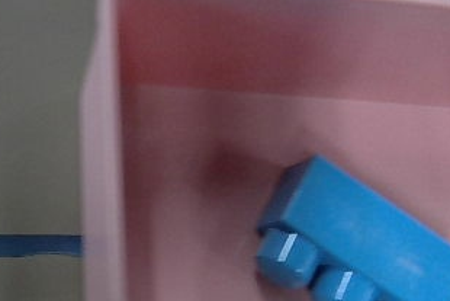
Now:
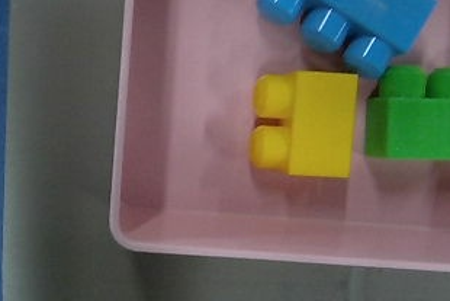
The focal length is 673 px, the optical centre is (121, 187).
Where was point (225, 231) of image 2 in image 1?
out of view
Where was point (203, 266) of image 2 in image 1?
out of view
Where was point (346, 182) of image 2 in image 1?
out of view
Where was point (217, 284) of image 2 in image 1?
out of view
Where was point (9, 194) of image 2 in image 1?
out of view
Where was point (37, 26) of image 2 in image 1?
out of view
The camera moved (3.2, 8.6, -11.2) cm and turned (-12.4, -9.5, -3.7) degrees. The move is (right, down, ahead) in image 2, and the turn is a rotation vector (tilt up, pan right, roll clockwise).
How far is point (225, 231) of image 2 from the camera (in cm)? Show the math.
Same point in image 1: out of view, so can't triangulate
Depth ≈ 38.4 cm
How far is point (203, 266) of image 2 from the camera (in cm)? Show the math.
Same point in image 1: out of view, so can't triangulate
Depth ≈ 44.5 cm
